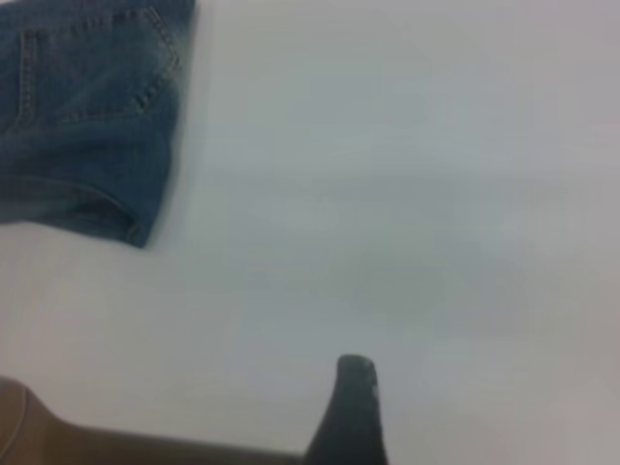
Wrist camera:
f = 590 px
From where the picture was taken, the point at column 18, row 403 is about 15.2 inches away.
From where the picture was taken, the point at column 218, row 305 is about 16.3 inches away.
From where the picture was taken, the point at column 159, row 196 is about 17.6 inches away.
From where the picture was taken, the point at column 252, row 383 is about 15.3 inches away.
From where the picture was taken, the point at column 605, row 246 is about 16.1 inches away.
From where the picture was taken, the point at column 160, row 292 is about 16.5 inches away.
